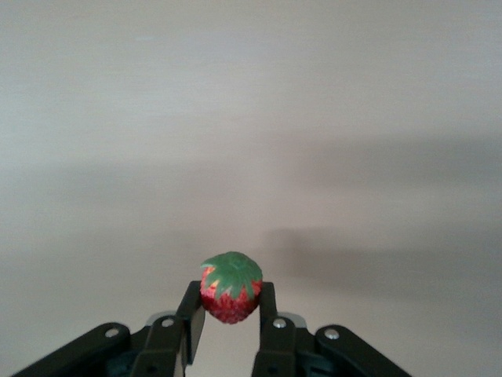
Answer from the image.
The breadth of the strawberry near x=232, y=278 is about 2.8 centimeters.
